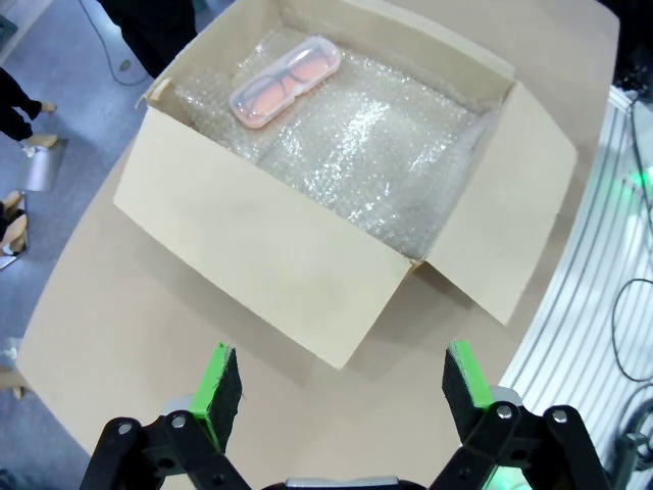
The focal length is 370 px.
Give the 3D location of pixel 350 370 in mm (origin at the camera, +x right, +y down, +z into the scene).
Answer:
(28, 137, 409)

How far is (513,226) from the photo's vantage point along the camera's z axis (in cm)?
34.3

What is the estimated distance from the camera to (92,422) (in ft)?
1.343

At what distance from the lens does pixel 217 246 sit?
372mm

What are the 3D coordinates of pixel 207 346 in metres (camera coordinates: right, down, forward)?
(-0.144, 0.117, 0.424)

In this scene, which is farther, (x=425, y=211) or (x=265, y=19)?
(x=265, y=19)

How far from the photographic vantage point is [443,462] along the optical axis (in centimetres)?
37.9

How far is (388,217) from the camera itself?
0.430 m

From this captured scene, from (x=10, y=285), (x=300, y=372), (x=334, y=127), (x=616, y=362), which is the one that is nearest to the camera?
(x=300, y=372)

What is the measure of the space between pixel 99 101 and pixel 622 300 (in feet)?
7.441

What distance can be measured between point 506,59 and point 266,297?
1.643 feet

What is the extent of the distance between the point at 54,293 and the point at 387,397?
0.494m

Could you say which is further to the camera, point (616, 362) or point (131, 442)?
point (616, 362)

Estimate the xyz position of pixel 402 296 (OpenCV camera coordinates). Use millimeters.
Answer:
(89, 54, 422)

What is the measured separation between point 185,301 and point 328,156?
254 mm

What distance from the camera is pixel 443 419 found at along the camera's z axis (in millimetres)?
390

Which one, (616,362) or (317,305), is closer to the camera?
(317,305)

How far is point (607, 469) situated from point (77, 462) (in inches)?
77.64

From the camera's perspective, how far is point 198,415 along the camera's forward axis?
0.098 m

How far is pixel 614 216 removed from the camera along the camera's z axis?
1.856ft

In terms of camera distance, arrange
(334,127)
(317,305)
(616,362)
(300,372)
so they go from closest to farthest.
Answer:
(317,305) < (300,372) < (334,127) < (616,362)

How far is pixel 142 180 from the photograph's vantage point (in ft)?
1.287

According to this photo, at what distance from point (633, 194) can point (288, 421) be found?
2.531 feet
